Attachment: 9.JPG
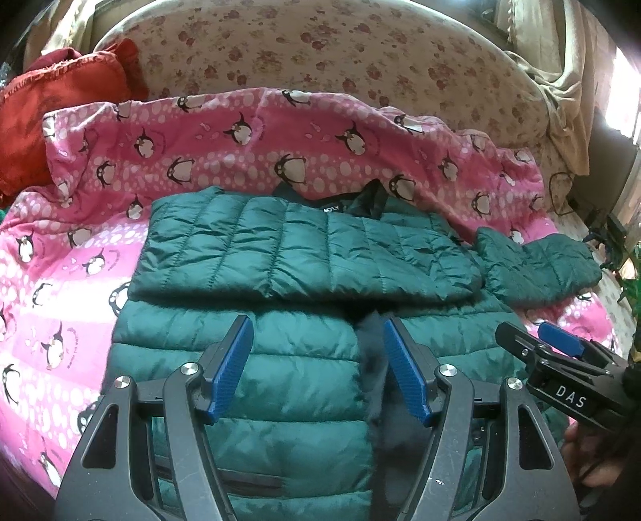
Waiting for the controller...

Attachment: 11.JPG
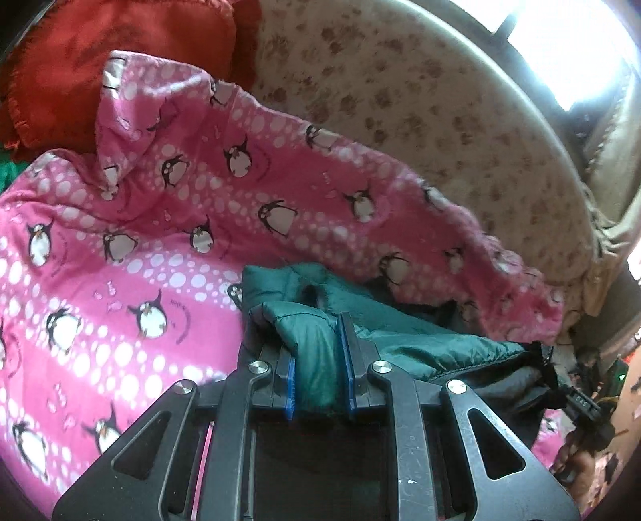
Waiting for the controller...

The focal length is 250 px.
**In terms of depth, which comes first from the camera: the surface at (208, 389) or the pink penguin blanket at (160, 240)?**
the surface at (208, 389)

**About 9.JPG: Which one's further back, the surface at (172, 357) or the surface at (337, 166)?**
the surface at (337, 166)

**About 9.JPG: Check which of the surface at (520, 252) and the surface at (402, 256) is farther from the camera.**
the surface at (520, 252)

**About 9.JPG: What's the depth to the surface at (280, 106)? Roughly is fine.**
about 33cm

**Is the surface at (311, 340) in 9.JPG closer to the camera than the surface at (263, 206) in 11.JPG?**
yes

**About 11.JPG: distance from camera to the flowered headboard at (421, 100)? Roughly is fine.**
about 30cm

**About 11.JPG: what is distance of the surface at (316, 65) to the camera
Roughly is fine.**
about 28cm

